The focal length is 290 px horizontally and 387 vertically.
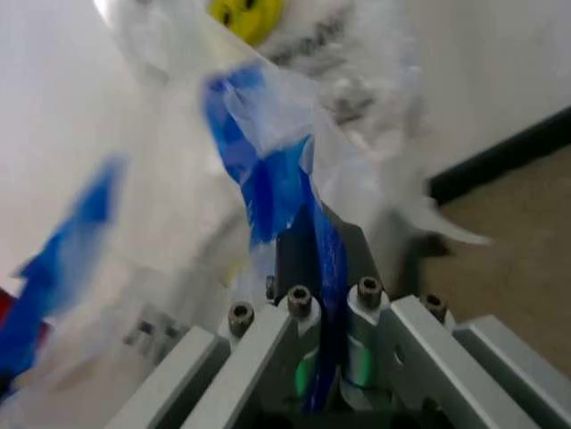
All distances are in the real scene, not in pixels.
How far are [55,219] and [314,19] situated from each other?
0.582 metres

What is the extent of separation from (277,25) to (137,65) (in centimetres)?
18.8

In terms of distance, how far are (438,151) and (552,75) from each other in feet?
0.529

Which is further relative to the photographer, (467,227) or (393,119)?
(467,227)

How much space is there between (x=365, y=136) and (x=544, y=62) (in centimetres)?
29.2

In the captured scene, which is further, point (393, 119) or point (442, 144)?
point (442, 144)

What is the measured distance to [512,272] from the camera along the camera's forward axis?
1.308 ft

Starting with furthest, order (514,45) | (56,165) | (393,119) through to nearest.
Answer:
(56,165) → (514,45) → (393,119)

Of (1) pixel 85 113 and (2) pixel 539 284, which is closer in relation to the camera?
(2) pixel 539 284

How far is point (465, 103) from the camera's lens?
43.6 centimetres

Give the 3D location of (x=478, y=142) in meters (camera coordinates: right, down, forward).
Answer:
(0.315, -0.087, 0.465)

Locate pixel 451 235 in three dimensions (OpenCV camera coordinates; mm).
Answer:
(279, 26, 478)

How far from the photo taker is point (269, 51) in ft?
1.154

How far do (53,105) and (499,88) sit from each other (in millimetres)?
688

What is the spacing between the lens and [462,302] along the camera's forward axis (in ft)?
1.351

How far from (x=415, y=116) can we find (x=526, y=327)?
24.8cm

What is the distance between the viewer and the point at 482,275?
0.417 m

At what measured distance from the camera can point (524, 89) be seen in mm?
424

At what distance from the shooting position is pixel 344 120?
35.2 centimetres

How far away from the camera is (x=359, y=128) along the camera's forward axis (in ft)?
1.136

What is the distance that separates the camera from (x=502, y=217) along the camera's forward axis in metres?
0.449

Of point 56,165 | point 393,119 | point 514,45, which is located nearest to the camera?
point 393,119

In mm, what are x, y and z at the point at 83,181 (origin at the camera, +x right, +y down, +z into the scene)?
(-367, -45, 532)
